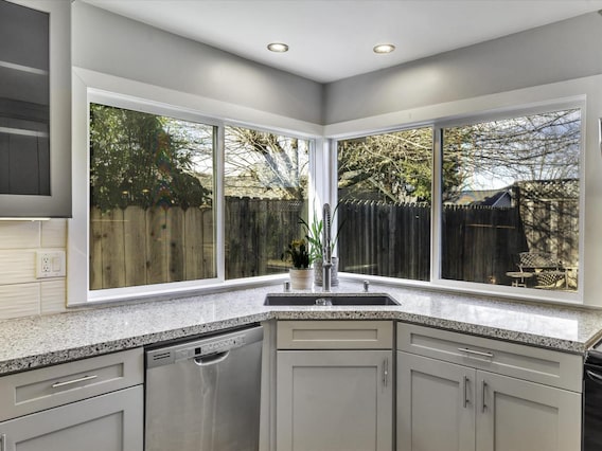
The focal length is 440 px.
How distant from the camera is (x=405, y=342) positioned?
6.99 ft

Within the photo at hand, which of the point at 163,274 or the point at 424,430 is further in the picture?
the point at 163,274

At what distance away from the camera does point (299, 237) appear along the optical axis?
3283 mm

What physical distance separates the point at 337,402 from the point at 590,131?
1.81m

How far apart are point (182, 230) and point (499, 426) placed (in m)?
1.88

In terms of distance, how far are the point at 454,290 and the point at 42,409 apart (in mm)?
2133

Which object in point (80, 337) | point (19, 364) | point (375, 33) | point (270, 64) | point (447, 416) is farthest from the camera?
point (270, 64)

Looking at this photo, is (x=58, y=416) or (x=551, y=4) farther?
(x=551, y=4)

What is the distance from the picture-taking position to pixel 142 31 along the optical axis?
2.28m

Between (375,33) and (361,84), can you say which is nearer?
(375,33)

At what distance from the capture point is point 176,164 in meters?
2.53

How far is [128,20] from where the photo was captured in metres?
2.23

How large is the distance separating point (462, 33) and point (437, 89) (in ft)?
1.24

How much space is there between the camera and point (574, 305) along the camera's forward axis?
216 centimetres

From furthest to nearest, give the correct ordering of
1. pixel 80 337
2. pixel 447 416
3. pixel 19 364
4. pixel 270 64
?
pixel 270 64 > pixel 447 416 > pixel 80 337 > pixel 19 364

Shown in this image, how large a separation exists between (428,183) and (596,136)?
0.97 metres

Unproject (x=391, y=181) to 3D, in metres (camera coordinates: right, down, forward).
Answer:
(0.63, -0.31, 3.05)

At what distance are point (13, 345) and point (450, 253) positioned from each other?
7.51ft

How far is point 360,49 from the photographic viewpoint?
2.57 meters

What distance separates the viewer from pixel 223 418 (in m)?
1.96

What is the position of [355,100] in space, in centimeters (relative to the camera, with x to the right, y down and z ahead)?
(38, -88, 308)

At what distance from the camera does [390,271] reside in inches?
120

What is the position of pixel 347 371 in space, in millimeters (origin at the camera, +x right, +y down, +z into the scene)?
(228, 720, 2162)
